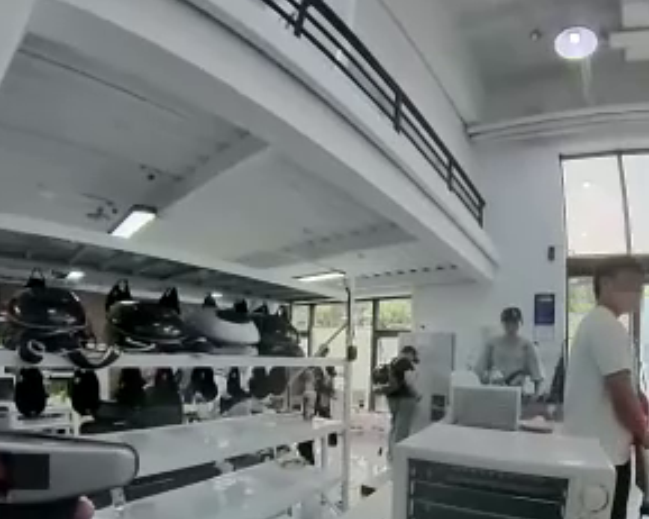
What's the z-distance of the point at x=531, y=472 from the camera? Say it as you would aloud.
Forty-four centimetres
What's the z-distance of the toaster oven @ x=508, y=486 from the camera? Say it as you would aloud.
Forty-seven centimetres
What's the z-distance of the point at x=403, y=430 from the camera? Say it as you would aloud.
Four hundred twenty-nine centimetres
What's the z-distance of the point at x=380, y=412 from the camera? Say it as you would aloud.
Five hundred seventy-three centimetres
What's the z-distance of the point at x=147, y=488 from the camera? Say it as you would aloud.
One hundred sixty-five centimetres
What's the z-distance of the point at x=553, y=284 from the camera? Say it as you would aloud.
Four hundred twenty-six centimetres
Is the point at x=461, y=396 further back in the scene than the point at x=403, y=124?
Nope
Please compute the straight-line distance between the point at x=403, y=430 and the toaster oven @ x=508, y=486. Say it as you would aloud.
Four hundred thirty-eight centimetres
